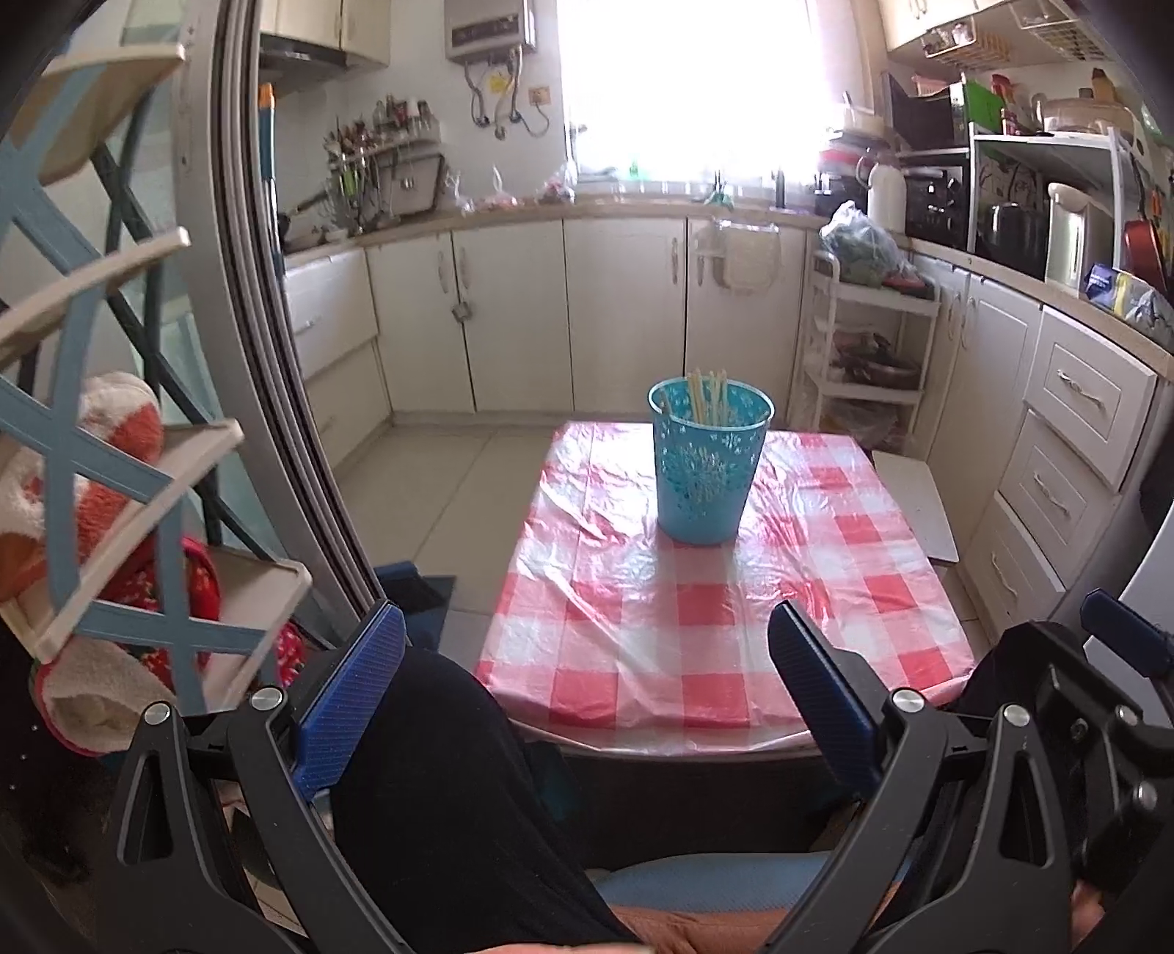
At full length, the turquoise perforated holder measures close to 20.2 cm.
The estimated depth of the turquoise perforated holder from the camera is 45.4 cm.
Measured from the camera, the closer of the red-and-white checked cloth and the white board is the red-and-white checked cloth.
The width across the turquoise perforated holder works out to 11.7 cm.
The distance between the lens and the white trolley is 112.3 cm.
